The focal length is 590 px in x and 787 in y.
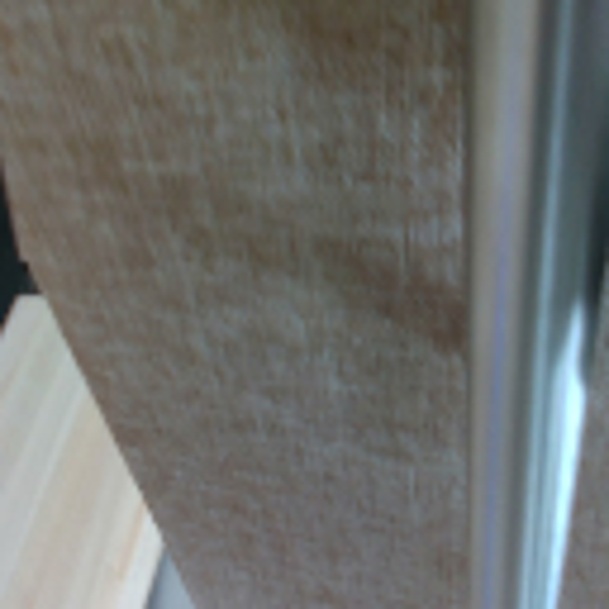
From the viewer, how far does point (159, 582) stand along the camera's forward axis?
605 millimetres

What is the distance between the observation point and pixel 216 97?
0.291ft

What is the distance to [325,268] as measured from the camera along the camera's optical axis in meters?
0.100

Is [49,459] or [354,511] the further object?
[49,459]

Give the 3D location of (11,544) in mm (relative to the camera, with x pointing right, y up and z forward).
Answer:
(-206, -127, 416)

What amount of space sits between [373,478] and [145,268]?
0.195 feet

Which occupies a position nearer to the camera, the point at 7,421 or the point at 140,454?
the point at 140,454

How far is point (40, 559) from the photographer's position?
1.454ft

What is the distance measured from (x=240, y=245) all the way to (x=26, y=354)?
1.263ft

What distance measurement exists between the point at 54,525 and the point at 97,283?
15.63 inches

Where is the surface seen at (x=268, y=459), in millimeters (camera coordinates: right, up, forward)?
(-9, -27, 137)

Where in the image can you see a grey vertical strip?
(511,287)

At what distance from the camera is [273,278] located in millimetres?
105

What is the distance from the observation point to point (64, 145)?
9.6 cm

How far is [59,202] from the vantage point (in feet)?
0.348

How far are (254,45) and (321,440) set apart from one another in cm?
6.7

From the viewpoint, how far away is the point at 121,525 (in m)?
0.540

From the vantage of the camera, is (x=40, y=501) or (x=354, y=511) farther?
(x=40, y=501)
